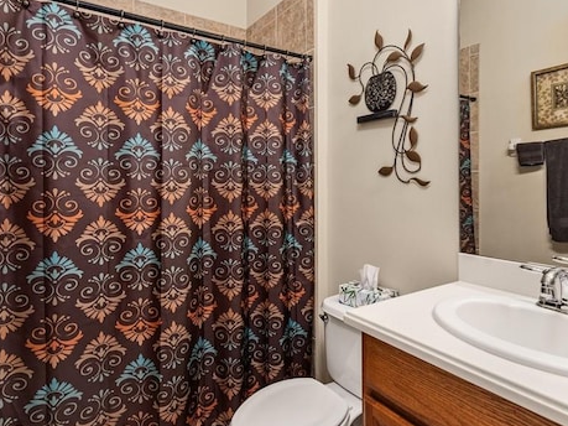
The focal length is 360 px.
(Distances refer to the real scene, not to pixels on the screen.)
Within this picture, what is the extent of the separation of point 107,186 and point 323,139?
1043mm

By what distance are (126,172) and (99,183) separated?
0.11 metres

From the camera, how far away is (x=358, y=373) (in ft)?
4.62

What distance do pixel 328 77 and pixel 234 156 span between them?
661mm

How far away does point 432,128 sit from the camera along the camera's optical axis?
135cm

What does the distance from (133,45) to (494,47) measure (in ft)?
4.33

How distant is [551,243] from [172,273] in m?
1.32

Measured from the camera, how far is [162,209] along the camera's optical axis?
1.44 metres

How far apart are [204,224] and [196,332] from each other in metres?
0.48

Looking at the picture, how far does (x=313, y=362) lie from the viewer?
1878mm

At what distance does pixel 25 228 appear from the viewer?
1.22m

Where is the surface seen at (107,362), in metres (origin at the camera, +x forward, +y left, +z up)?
(1.37, 0.67, -0.56)

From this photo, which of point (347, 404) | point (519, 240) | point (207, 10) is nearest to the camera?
point (519, 240)

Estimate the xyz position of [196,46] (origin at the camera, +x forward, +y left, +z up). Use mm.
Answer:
(1510, 384, 728)

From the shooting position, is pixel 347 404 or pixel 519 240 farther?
pixel 347 404

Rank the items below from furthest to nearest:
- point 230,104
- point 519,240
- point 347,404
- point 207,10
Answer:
point 207,10, point 230,104, point 347,404, point 519,240

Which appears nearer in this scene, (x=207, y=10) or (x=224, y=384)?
(x=224, y=384)

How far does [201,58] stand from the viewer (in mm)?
1533

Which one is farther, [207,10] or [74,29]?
[207,10]

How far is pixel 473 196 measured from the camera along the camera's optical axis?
1.25 m

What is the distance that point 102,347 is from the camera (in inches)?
53.6

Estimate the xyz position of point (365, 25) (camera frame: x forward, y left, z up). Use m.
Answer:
(1.58, -0.37, 0.86)

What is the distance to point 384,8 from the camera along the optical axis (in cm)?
149
